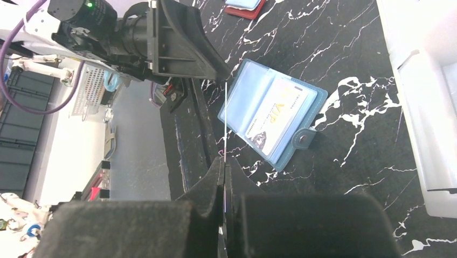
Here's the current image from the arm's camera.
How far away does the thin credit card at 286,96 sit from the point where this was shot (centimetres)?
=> I'd say 27.9 cm.
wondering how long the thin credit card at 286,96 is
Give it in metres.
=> close to 0.090 m
